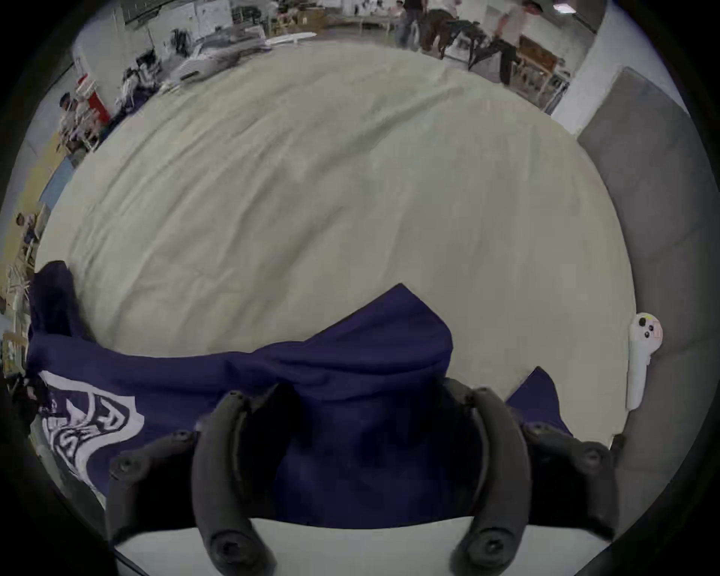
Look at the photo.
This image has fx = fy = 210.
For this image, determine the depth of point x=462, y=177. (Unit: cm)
around 14.4 cm
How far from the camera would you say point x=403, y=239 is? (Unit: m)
around 0.123 m
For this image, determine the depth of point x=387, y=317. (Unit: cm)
around 10.9 cm
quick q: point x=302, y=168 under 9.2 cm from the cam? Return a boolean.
false
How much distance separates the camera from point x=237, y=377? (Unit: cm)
around 9.2 cm
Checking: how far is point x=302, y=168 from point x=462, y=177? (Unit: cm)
around 12.4 cm
